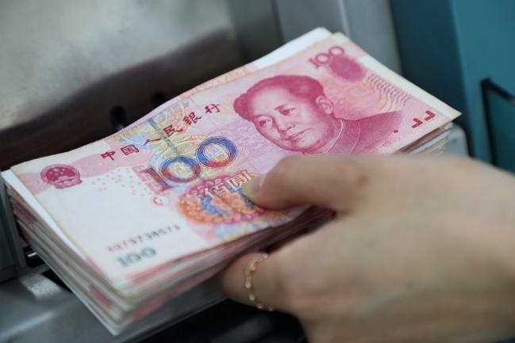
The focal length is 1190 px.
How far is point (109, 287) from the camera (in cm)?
38.8
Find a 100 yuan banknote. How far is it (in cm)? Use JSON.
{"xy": [224, 154], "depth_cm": 44.8}
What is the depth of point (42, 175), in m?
0.431
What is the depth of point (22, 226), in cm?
43.7
